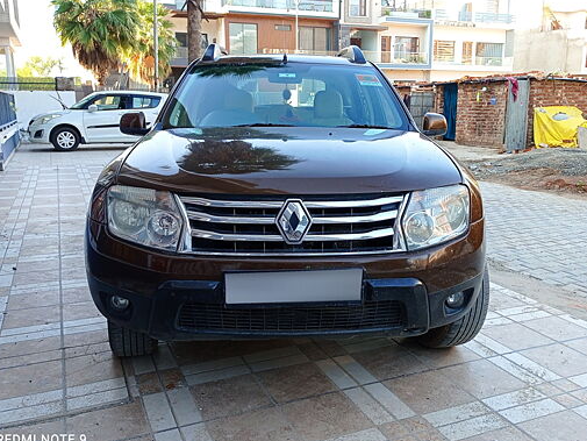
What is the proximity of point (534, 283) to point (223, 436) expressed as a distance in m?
3.17

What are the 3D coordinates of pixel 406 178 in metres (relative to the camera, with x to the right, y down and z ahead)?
(0.49, -0.18, 2.31)

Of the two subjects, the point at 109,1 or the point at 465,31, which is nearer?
the point at 109,1

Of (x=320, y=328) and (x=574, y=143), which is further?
(x=574, y=143)

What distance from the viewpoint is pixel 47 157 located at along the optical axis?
12.9m

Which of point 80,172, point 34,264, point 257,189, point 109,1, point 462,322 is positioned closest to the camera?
point 257,189

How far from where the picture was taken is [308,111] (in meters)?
3.42

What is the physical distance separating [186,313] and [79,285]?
7.42 feet

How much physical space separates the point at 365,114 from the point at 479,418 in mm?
1951

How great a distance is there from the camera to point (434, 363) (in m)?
2.94

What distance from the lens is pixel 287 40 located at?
3529cm

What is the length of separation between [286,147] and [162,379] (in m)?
1.33

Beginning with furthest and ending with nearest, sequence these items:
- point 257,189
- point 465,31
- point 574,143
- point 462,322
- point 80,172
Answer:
point 465,31, point 574,143, point 80,172, point 462,322, point 257,189

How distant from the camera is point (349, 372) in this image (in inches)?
112

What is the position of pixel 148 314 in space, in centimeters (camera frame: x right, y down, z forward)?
(-60, 39, 226)

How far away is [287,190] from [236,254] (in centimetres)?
33

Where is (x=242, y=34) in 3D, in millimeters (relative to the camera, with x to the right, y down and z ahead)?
(-3282, -11954, 34303)

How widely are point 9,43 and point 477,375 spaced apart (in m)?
24.8

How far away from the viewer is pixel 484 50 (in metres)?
42.9

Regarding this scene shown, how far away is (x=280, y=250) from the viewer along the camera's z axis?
218 cm

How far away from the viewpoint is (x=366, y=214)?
2218 mm

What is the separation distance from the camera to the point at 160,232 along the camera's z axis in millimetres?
2235

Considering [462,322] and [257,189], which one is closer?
[257,189]
